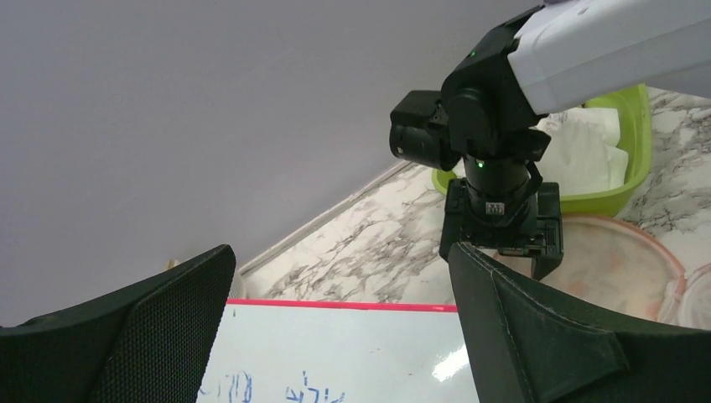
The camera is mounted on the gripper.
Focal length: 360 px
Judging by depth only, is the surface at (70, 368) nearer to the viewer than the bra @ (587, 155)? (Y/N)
Y
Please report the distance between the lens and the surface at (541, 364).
3.1 inches
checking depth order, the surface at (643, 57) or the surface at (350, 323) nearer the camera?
The surface at (643, 57)
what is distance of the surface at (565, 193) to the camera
19.0 inches
